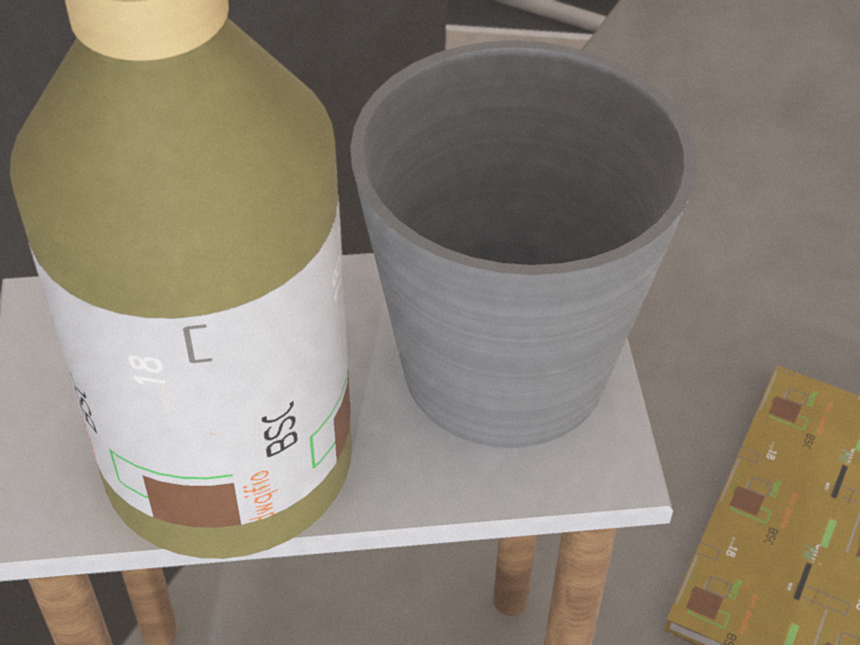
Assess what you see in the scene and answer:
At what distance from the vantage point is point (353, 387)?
0.38 meters

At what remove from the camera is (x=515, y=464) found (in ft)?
1.20

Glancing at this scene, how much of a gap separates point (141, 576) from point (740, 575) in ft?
0.81

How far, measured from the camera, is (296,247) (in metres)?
0.28

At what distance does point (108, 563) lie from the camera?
0.35 meters

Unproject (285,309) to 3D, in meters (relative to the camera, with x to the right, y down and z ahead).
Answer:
(-0.031, -0.003, 0.288)

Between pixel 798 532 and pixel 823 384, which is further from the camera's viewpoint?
pixel 823 384

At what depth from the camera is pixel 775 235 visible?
0.72 m

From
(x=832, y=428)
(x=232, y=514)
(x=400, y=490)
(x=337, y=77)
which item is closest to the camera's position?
(x=232, y=514)

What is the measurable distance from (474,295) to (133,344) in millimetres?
77

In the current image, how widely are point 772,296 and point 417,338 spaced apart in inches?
15.36

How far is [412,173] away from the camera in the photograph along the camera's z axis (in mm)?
361

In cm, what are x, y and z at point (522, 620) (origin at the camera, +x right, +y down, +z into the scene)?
(3.9, 12.5, 56.8)

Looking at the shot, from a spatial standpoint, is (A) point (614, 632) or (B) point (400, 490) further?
(A) point (614, 632)

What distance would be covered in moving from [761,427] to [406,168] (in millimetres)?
321

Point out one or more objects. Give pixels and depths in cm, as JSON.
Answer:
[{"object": "cup", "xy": [517, 196], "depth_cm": 38.1}]

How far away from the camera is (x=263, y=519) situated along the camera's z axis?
1.109 ft

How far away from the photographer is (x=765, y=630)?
555 millimetres
